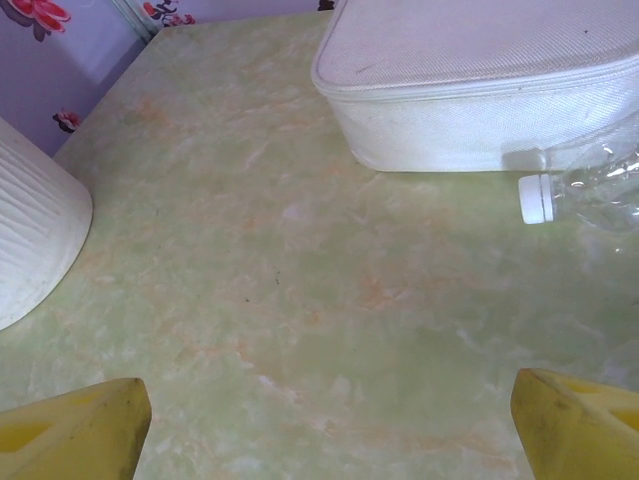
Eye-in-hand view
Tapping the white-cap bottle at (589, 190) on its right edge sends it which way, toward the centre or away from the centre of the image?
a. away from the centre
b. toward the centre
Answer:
b
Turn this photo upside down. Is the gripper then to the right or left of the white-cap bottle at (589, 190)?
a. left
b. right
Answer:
b
